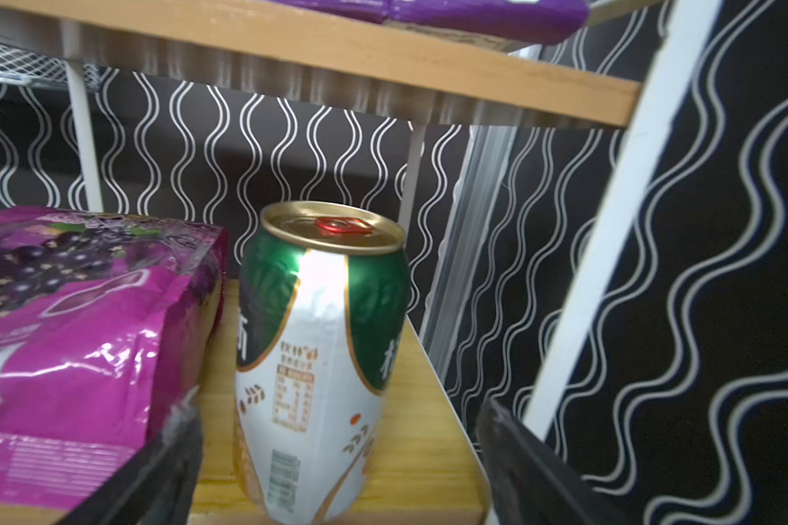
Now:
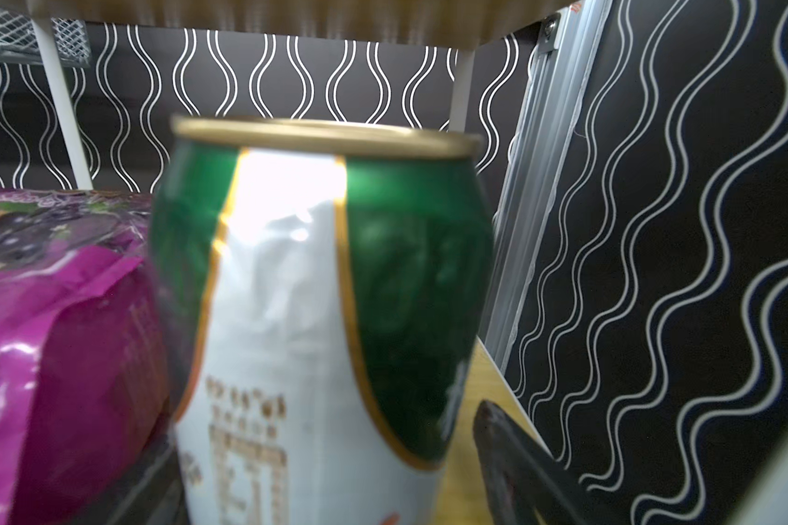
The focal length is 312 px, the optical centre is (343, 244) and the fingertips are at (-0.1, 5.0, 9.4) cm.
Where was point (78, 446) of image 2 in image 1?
[166, 394]
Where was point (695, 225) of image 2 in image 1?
[568, 263]
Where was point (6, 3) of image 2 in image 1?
[44, 52]
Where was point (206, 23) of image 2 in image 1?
[206, 78]
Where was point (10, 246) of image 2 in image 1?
[81, 261]
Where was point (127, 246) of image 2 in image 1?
[174, 266]
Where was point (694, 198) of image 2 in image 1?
[568, 244]
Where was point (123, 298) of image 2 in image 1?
[185, 303]
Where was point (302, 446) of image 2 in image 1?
[322, 373]
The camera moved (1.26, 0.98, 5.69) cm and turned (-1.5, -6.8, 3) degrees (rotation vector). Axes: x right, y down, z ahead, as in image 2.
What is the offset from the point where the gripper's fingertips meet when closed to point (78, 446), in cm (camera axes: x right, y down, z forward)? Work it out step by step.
Match in image 1: (166, 394)
Lens distortion: small
With the camera's turn undone = (166, 394) rotated by (1.5, 6.8, -3) degrees = (221, 384)
Disparity in x = 221 - 78 = 143 px
Pixels from centre = 221 - 343 = -122 px
Depth = (focal length * move right - pixels from centre * move ahead) / disparity = (312 * 1.26 - (-122) * 5.69) / 143 = (393.12 - (-694.18)) / 143 = 1087.3 / 143 = 7.6 cm
Right of the camera ≈ -6.5 cm
Down from the camera ≈ 4.7 cm
Offset = (right, down, depth) - fingertips = (-6.5, 4.7, 7.6) - (-0.1, 5.0, 9.4) = (-6.4, -0.3, -1.8) cm
Between the fingers? no
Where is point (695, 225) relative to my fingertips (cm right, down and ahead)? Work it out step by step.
Match in image 1: (568, 263)
Lens distortion: small
With the camera's turn undone = (568, 263) rotated by (1.5, 6.8, -3) degrees = (630, 242)
Disparity in x = 630 - 695 = -65 px
Pixels from centre = 630 - 343 = 287 px
Depth = (focal length * move right - pixels from centre * move ahead) / disparity = (312 * 1.26 - 287 * 5.69) / (-65) = (393.12 - 1633.03) / (-65) = -1239.91 / (-65) = 19.1 cm
Right of the camera ≈ 21.8 cm
Down from the camera ≈ -1.1 cm
Offset = (right, down, depth) - fingertips = (21.8, -1.1, 19.1) - (-0.1, 5.0, 9.4) = (21.9, -6.1, 9.7) cm
Between the fingers? no
